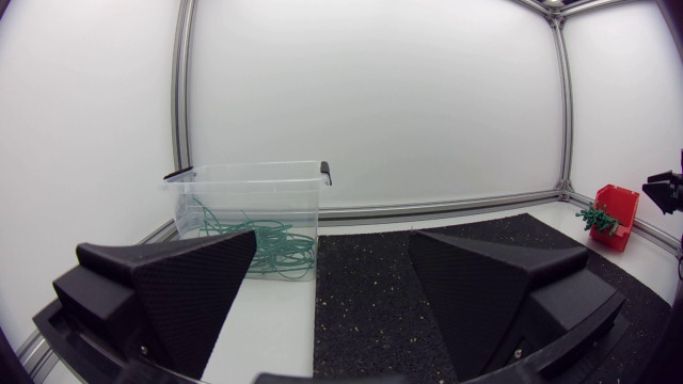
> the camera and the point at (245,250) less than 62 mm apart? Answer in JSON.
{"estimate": false}
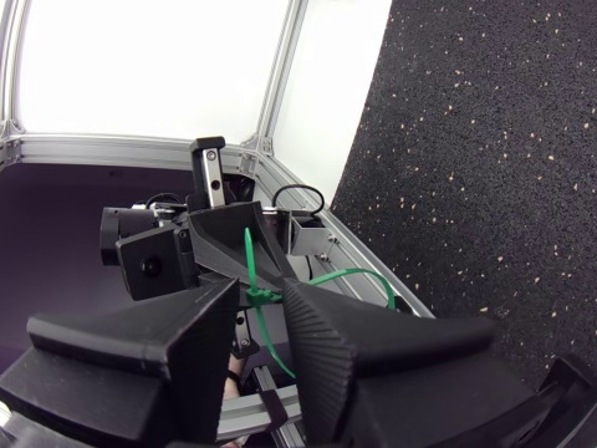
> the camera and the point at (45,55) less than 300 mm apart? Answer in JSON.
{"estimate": false}
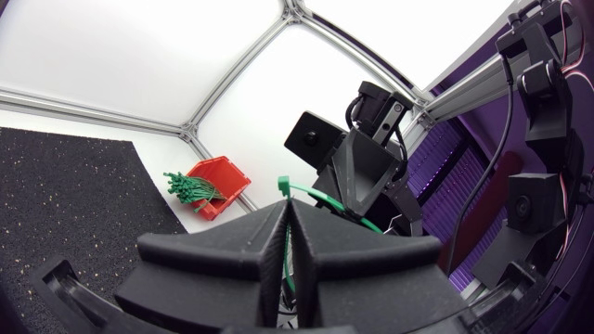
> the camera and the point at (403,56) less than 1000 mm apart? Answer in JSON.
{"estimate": true}
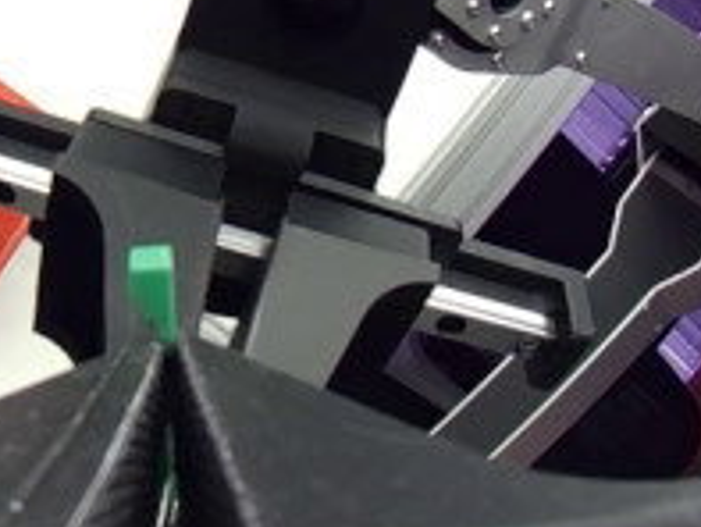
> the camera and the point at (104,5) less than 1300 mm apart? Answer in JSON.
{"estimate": true}
